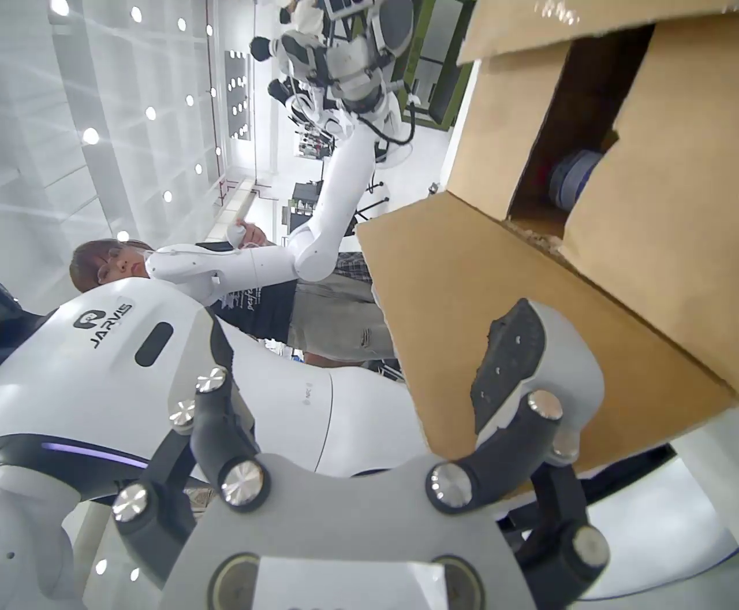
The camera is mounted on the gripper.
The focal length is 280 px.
camera to the point at column 411, row 413 distance pls
Answer:
47.8 cm.
Is it the point at column 384, row 186 or the point at column 560, row 72 that's farther from the camera?
Answer:
The point at column 384, row 186.
Is the separation between the point at column 77, row 138 and the camera under 600 cm?
Answer:
Yes.
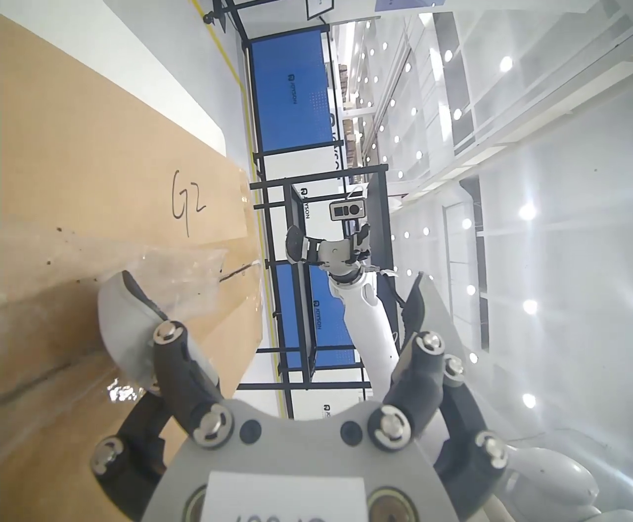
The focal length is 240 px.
camera to the point at column 382, row 120 distance pls
Answer:
522.0 cm.
Is it the point at column 342, row 140 or the point at column 374, row 148 that's farther from the camera?
Answer:
The point at column 374, row 148.
Is the separation between the point at column 288, row 132 and the camera under 600 cm?
Answer:
Yes.
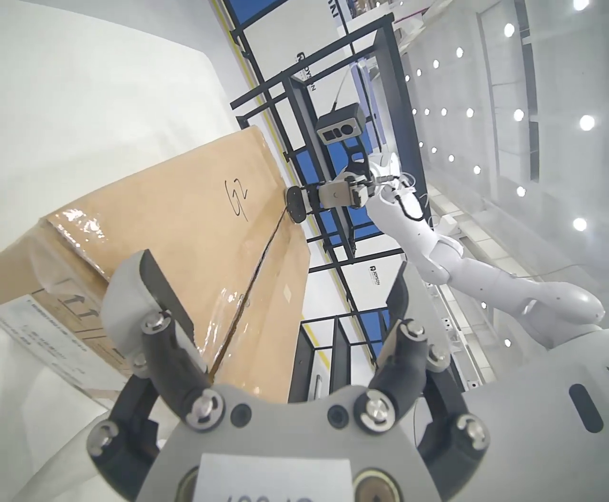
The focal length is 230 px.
camera to the point at column 182, row 251 distance pls
Answer:
14.2 cm.
Is it the point at column 371, row 135 or the point at column 140, row 379 that's farther from the camera?
Answer:
The point at column 371, row 135.
Is the separation between the point at column 185, row 93 and the camera under 19 cm?
Answer:
No.
